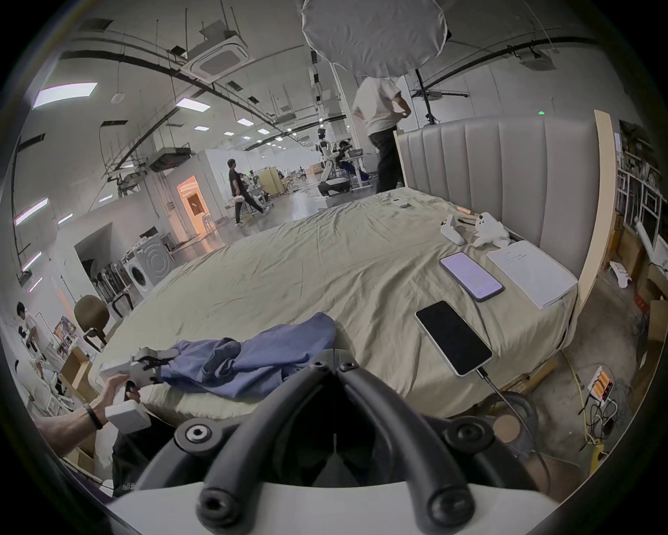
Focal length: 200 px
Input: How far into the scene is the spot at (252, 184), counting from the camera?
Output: 601.0 centimeters
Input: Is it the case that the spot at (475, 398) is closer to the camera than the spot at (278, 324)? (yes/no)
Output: yes
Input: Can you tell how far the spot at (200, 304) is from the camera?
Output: 61.8 centimeters
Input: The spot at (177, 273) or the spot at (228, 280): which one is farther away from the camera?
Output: the spot at (177, 273)
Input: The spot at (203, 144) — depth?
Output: 553.7 centimeters
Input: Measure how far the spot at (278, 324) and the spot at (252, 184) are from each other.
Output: 687.4 centimeters
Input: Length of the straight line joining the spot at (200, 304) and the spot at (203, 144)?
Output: 829.6 centimeters
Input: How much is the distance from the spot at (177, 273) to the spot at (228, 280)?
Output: 80.6 centimeters
